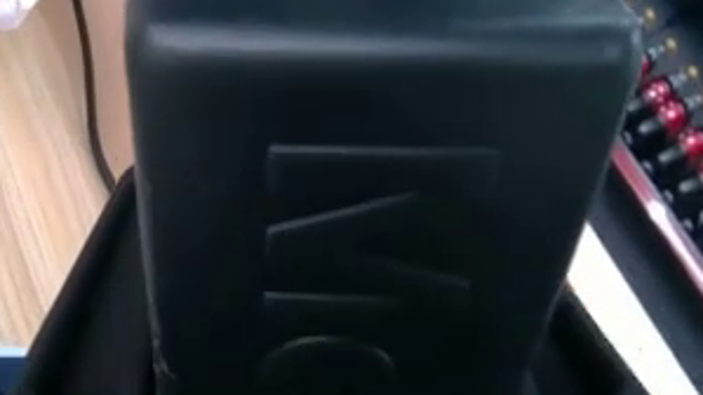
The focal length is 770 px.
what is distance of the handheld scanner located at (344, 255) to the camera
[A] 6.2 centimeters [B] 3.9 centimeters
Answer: A
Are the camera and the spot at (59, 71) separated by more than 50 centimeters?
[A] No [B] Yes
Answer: A
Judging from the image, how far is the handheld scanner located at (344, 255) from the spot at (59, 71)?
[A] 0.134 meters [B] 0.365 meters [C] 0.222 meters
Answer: B
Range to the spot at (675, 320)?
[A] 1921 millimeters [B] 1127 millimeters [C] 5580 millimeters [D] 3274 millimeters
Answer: A
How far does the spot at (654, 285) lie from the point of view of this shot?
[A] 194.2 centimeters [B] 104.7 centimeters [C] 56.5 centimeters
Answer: A
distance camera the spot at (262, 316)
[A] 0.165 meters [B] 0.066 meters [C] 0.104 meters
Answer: B
